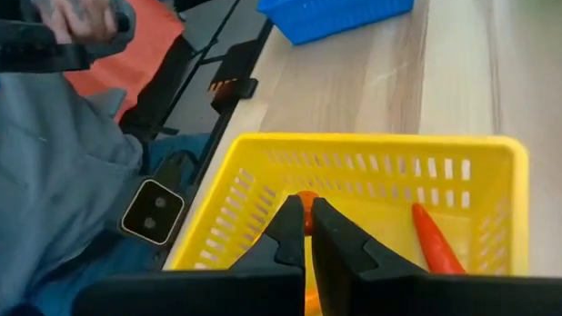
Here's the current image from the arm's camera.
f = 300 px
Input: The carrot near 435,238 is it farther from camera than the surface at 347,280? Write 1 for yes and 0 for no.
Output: 1
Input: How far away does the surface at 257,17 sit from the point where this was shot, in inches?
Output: 94.9 in
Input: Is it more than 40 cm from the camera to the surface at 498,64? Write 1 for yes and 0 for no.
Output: 0
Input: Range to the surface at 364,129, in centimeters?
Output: 22.4 cm
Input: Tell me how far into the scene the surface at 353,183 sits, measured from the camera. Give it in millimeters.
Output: 180 mm
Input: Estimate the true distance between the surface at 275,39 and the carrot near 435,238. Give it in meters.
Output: 0.295 m
